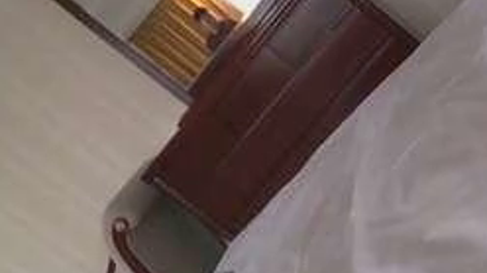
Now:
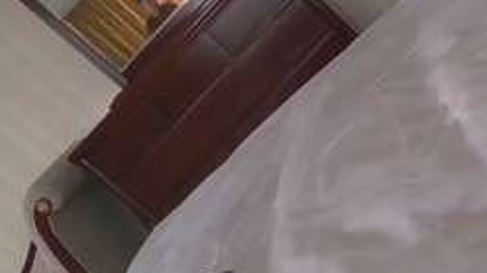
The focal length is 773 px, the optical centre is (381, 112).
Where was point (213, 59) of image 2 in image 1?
[275, 74]
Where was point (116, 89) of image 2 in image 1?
[183, 107]
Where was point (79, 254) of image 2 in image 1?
[157, 270]
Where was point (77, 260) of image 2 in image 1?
out of view
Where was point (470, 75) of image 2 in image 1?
out of view
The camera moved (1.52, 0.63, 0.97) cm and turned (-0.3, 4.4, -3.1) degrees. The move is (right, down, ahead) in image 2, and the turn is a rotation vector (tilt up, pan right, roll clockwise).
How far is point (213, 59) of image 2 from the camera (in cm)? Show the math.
Same point in image 1: (275, 74)
Lens distortion: small
With the camera's turn undone = (275, 74) rotated by (0.3, -4.4, 3.1) degrees = (216, 62)
Shift in x = 216 − 213 = 3 px, too small to triangulate
Estimated depth ≈ 302.5 cm
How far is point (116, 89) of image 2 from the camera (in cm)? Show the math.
Same point in image 1: (183, 107)
Lens distortion: small
With the camera's turn undone = (183, 107) rotated by (0.3, -4.4, 3.1) degrees = (119, 90)
Shift in x = 119 − 116 = 3 px, too small to triangulate
Estimated depth ≈ 344.9 cm
